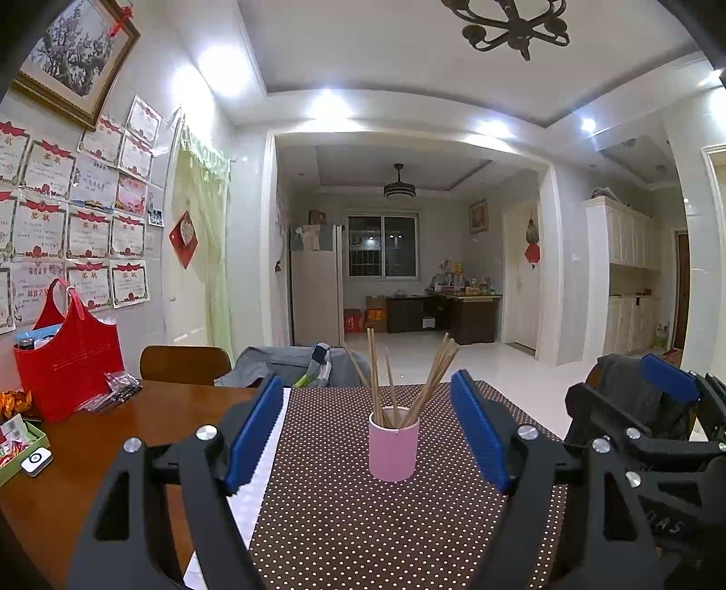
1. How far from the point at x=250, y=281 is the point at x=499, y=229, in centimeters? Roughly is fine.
349 cm
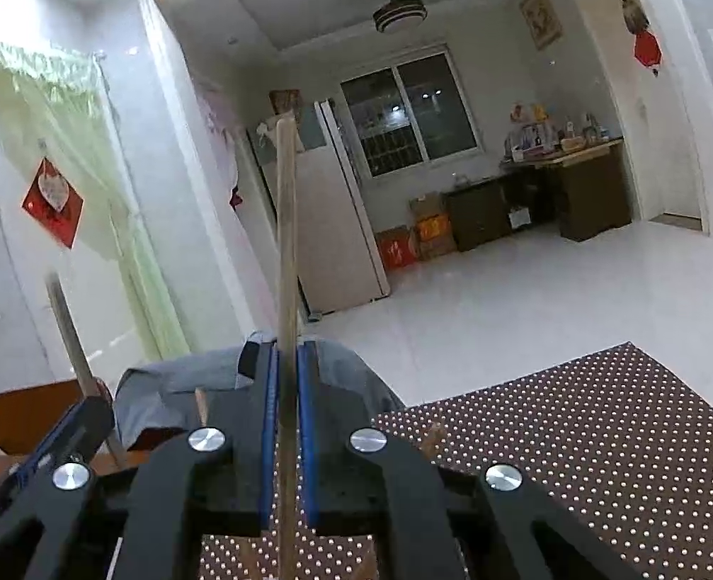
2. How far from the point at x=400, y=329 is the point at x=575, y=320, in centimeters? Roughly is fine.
113 cm
